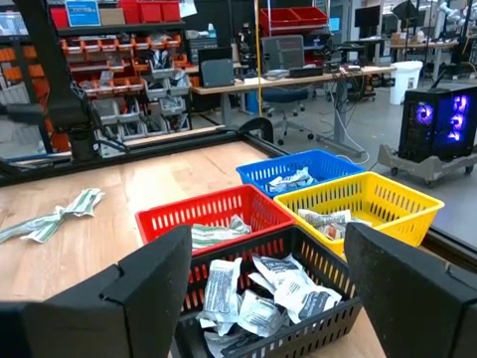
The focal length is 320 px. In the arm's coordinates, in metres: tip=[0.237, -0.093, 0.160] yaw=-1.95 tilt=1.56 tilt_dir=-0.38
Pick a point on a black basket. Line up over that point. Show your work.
Black basket: at (310, 334)
Spot straight below the gripper: below the picture
Error right in the picture ≈ 0.035 m
Error up in the picture ≈ 0.088 m
Picture right, in the arm's axes = (cos(yaw), sin(yaw)) = (cos(-1.95), sin(-1.95)) = (-0.370, -0.929)
Picture up, in the arm's axes = (-sin(yaw), cos(yaw)) = (0.929, -0.370)
Move = error right × picture right + error up × picture up = 0.035 × (-0.370, -0.929) + 0.088 × (0.929, -0.370) = (0.069, -0.065) m
Goal = tip + move = (0.237, -0.093) + (0.069, -0.065) = (0.306, -0.158) m
Length of the move = √(0.069² + (-0.065)²) = 0.095 m
Lined up to begin with (within 0.02 m)? 0.095 ≥ 0.02, so no
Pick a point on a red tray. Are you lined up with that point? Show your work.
Red tray: at (209, 209)
Spot straight below the gripper: below the picture
Error right in the picture ≈ -0.054 m
Error up in the picture ≈ 0.272 m
Picture right, in the arm's axes = (cos(yaw), sin(yaw)) = (cos(-1.95), sin(-1.95)) = (-0.370, -0.929)
Picture up, in the arm's axes = (-sin(yaw), cos(yaw)) = (0.929, -0.370)
Move = error right × picture right + error up × picture up = -0.054 × (-0.370, -0.929) + 0.272 × (0.929, -0.370) = (0.273, -0.050) m
Goal = tip + move = (0.237, -0.093) + (0.273, -0.050) = (0.510, -0.143) m
Length of the move = √(0.273² + (-0.050)²) = 0.278 m
Lined up (within 0.02 m)? 0.278 ≥ 0.02, so no
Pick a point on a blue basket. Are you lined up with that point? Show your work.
Blue basket: at (328, 167)
Spot straight below the gripper: below the picture
Error right in the picture ≈ 0.125 m
Error up in the picture ≈ 0.381 m
Picture right, in the arm's axes = (cos(yaw), sin(yaw)) = (cos(-1.95), sin(-1.95)) = (-0.370, -0.929)
Picture up, in the arm's axes = (-sin(yaw), cos(yaw)) = (0.929, -0.370)
Move = error right × picture right + error up × picture up = 0.125 × (-0.370, -0.929) + 0.381 × (0.929, -0.370) = (0.308, -0.257) m
Goal = tip + move = (0.237, -0.093) + (0.308, -0.257) = (0.545, -0.350) m
Length of the move = √(0.308² + (-0.257)²) = 0.401 m
Lined up (within 0.02 m)? 0.401 ≥ 0.02, so no
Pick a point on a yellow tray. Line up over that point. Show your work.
Yellow tray: at (395, 199)
Spot straight below the gripper: below the picture
Error right in the picture ≈ 0.175 m
Error up in the picture ≈ 0.263 m
Picture right, in the arm's axes = (cos(yaw), sin(yaw)) = (cos(-1.95), sin(-1.95)) = (-0.370, -0.929)
Picture up, in the arm's axes = (-sin(yaw), cos(yaw)) = (0.929, -0.370)
Move = error right × picture right + error up × picture up = 0.175 × (-0.370, -0.929) + 0.263 × (0.929, -0.370) = (0.180, -0.260) m
Goal = tip + move = (0.237, -0.093) + (0.180, -0.260) = (0.417, -0.353) m
Length of the move = √(0.180² + (-0.260)²) = 0.316 m
Lined up to begin with (within 0.02 m)? 0.316 ≥ 0.02, so no
